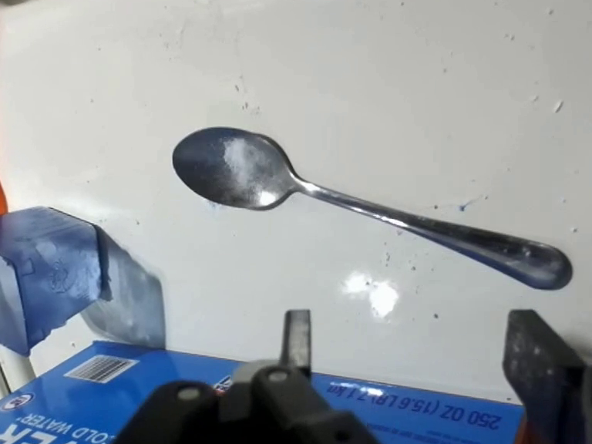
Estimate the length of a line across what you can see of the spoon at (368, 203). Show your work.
Actual size ≈ 19.7 cm
Edges: (173, 151), (566, 256)
Size in pixels = √((566 - 173)² + (256 - 151)²) = 407 px
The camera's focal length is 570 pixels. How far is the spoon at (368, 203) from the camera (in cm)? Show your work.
Depth = focal length × actual size / size in pixels = 570 × 19.7 / 407 = 27.6 cm
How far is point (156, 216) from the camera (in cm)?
32.6
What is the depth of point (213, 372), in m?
0.324
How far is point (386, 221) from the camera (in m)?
0.252
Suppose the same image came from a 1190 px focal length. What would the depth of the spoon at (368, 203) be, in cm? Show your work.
Depth = focal length × actual size / size in pixels = 1190 × 19.7 / 407 = 57.6 cm
